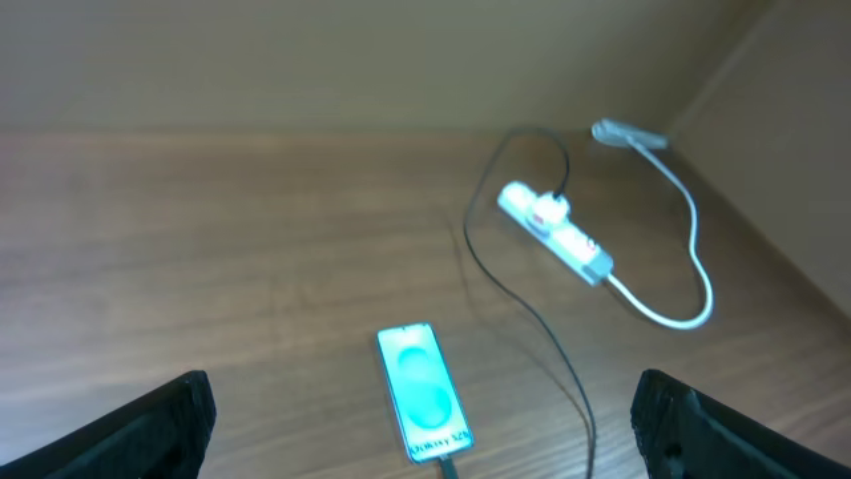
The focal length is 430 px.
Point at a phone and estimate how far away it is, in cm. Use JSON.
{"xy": [424, 379], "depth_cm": 47.3}
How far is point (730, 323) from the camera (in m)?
0.673
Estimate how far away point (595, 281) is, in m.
0.642
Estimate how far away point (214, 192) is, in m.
0.576
